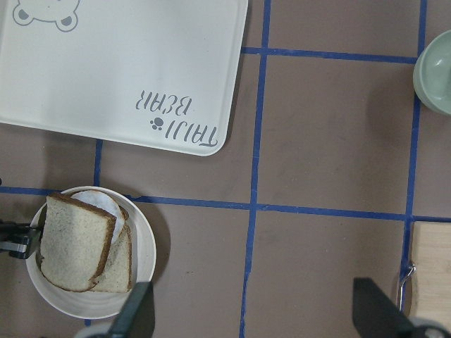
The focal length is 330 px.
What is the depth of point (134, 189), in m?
0.51
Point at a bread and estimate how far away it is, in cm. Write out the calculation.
Location: (77, 235)
Endpoints: (42, 237), (109, 251)
Size in pixels = √((109 − 42)² + (251 − 237)²) = 68 px
Actual size ≈ 10.4 cm
Depth = focal length × actual size / size in pixels = 330 × 10.4 / 68 = 50.5 cm
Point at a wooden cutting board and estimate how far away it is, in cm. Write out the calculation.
Location: (431, 242)
Endpoints: (430, 222), (430, 319)
Size in pixels = 319 − 222 = 97 px
Actual size ≈ 14.4 cm
Depth = focal length × actual size / size in pixels = 330 × 14.4 / 97 = 49.0 cm
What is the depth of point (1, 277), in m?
0.52
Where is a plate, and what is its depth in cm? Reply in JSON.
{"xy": [87, 305], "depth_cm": 50.4}
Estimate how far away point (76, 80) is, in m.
0.51
